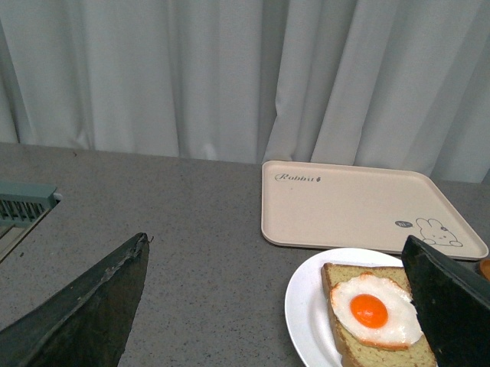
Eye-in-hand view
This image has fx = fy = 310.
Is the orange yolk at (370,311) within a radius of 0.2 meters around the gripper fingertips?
No
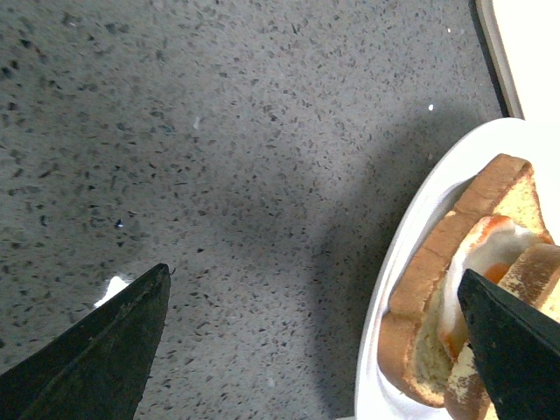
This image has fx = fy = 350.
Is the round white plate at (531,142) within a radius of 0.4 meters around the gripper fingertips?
Yes
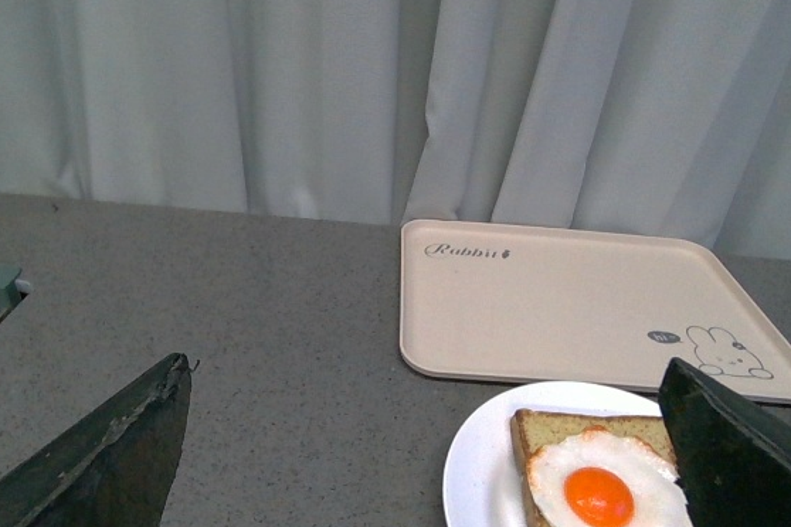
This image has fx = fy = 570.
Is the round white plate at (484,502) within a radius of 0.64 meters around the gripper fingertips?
Yes
